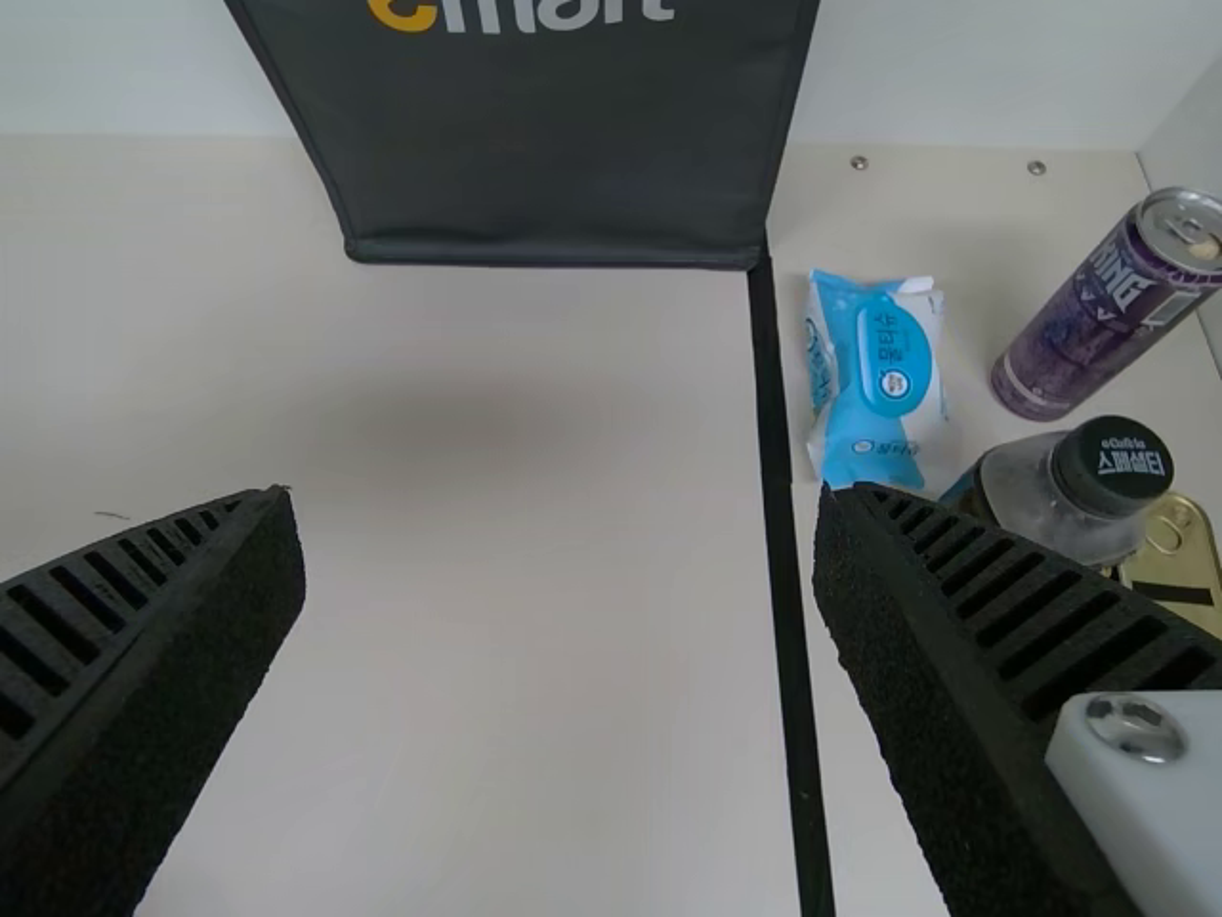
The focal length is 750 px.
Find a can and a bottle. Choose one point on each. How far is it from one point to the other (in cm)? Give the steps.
Can: pixel (1156, 266), depth ≈ 35.6 cm
Bottle: pixel (1072, 491), depth ≈ 30.4 cm
Offset across the image ≈ 12.9 cm
Depth offset = 35.6 - 30.4 = 5.2 cm
Total distance = sqrt(offset across the image^2 + depth offset^2) = sqrt(12.9^2 + 5.2^2) = 13.9 cm
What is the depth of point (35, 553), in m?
0.449
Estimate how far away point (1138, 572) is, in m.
0.442
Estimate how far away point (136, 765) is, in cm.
7.1
